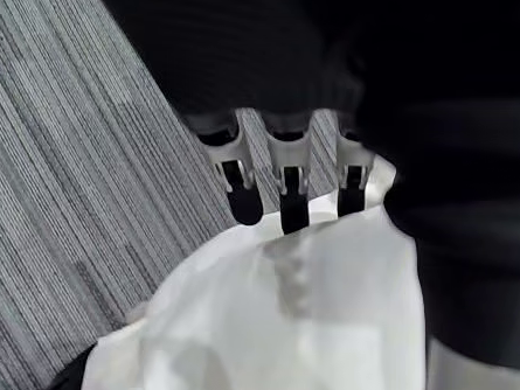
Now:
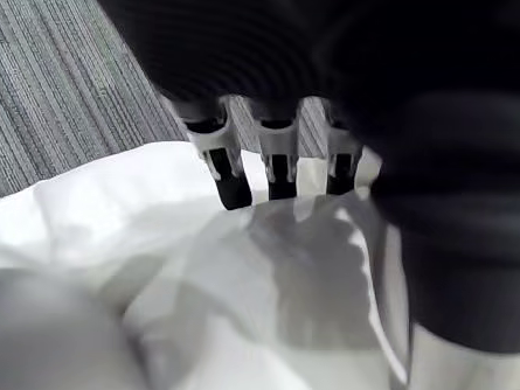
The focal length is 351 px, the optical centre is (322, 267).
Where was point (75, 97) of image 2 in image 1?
[94, 113]
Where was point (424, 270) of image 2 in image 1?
on the gripper
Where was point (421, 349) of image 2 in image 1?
on the gripper
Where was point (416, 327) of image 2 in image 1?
on the gripper
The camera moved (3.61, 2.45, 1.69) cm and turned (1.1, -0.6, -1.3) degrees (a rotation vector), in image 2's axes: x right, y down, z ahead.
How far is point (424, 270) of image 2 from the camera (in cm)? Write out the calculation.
In image 1: it moves with the camera, so can't triangulate
Estimated depth ≈ 6.1 cm
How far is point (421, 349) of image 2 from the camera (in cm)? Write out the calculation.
In image 1: it moves with the camera, so can't triangulate
Estimated depth ≈ 6.8 cm
